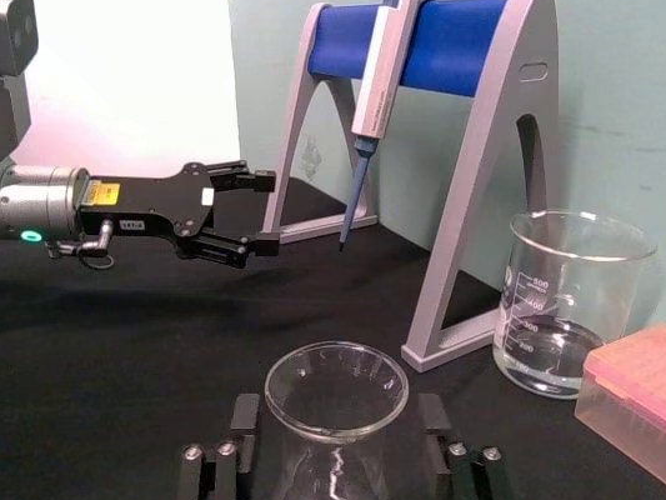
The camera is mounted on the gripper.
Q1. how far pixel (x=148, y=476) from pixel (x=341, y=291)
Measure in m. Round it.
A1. 0.26 metres.

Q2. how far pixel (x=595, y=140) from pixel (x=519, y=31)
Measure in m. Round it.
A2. 0.13 metres.

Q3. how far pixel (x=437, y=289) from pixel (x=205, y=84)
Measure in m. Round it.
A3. 0.87 metres.

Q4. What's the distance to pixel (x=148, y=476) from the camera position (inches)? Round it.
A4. 11 inches.

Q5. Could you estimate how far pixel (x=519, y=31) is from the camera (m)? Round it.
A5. 0.32 metres.

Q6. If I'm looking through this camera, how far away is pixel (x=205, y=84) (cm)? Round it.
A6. 106 centimetres.

